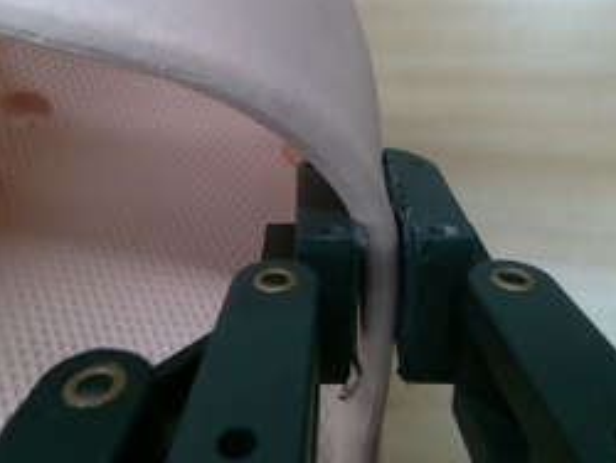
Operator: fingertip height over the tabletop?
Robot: 108 millimeters
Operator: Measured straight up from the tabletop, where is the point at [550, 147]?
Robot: 0 millimeters
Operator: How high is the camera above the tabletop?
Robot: 210 millimeters
